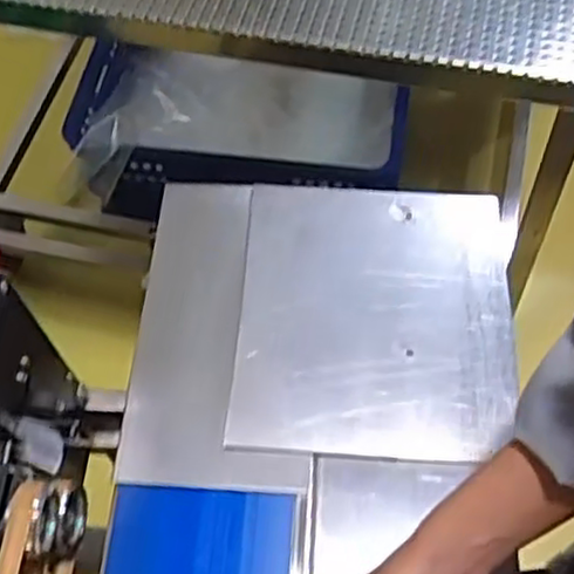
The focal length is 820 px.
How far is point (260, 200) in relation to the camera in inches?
29.54

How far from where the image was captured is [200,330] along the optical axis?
71.6cm

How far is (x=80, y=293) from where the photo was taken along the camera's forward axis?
158.1 centimetres

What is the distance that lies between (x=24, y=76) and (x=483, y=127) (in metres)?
0.80

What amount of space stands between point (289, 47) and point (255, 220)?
197mm

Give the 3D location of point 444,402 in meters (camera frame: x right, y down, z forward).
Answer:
(0.123, 0.089, 0.651)

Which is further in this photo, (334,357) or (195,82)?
(195,82)

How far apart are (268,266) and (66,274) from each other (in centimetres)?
93.6

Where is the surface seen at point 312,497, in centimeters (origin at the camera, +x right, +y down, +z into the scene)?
(1.9, 15.8, 63.5)

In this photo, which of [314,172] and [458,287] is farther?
[314,172]

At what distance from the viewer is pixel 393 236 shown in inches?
29.16

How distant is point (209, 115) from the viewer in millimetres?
1614

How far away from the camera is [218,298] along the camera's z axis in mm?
730

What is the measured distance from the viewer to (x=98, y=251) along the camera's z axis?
148.1cm

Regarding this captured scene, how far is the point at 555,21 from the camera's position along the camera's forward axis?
2.581 ft

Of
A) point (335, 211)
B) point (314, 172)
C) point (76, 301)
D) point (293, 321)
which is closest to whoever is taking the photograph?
point (293, 321)

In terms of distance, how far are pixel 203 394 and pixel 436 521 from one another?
9.40 inches

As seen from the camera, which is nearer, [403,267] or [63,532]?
[63,532]

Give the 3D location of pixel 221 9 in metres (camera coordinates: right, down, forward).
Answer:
(-0.067, -0.284, 0.819)

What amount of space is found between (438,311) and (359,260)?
0.268 feet

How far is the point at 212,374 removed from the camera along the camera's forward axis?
696 millimetres

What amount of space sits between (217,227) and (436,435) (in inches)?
10.67

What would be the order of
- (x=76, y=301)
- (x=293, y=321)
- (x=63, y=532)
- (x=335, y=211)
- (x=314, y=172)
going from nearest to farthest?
(x=63, y=532) < (x=293, y=321) < (x=335, y=211) < (x=314, y=172) < (x=76, y=301)
